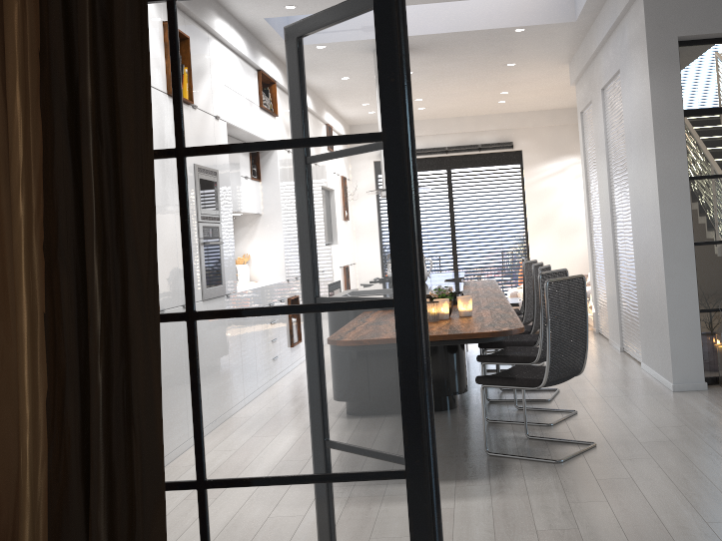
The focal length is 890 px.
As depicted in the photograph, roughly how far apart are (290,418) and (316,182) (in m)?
0.74

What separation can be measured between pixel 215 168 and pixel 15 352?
785 mm

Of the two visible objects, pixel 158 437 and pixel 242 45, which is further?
pixel 242 45

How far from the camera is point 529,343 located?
671cm

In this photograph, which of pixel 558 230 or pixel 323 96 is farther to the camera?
pixel 558 230

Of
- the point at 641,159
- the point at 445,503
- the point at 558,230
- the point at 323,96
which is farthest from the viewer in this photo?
the point at 558,230

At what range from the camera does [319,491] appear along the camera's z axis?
9.11ft

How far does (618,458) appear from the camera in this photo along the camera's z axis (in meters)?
4.91

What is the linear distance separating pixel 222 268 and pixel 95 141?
1.86 ft

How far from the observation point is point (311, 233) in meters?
2.75

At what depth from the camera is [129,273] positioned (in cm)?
243

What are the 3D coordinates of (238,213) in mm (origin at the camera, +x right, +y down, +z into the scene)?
(-382, -180, 2775)

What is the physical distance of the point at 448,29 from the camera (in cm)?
875

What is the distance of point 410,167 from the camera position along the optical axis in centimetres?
268

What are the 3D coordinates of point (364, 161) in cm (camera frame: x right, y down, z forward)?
(1, -34, 272)

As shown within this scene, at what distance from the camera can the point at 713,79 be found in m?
6.74

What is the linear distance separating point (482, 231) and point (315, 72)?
12781mm

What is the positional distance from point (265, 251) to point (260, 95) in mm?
486

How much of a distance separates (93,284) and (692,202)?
5.51 m

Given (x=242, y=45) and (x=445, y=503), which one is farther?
(x=445, y=503)

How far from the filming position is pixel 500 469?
489cm

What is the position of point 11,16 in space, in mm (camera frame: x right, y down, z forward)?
(-980, -714, 2494)

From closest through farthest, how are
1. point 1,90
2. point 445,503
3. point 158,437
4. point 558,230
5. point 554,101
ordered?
point 158,437
point 1,90
point 445,503
point 554,101
point 558,230
